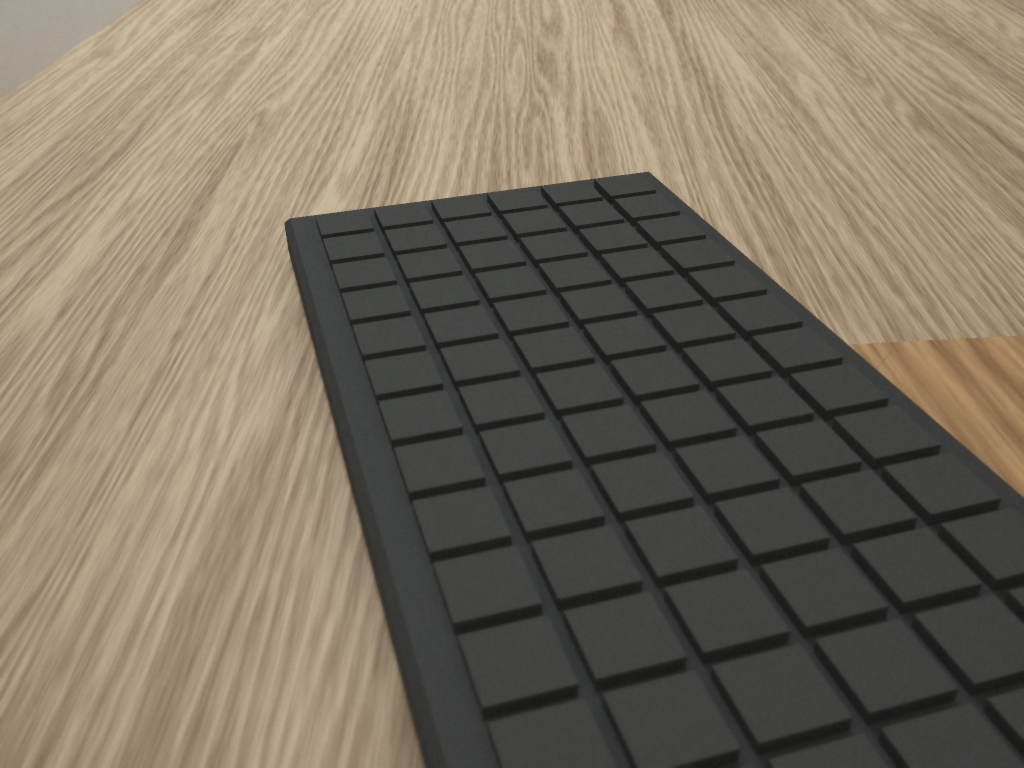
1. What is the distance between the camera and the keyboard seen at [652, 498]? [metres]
roughly 0.20 m
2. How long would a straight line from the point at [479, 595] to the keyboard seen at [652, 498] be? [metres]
roughly 0.04 m
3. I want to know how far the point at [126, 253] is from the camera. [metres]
roughly 0.35 m
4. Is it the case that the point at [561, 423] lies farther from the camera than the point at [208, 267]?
no
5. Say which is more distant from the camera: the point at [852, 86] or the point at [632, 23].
the point at [632, 23]
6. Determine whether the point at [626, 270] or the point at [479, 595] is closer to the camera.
the point at [479, 595]
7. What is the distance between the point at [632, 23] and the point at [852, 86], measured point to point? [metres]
roughly 0.16 m
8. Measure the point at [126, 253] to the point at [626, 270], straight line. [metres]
roughly 0.17 m
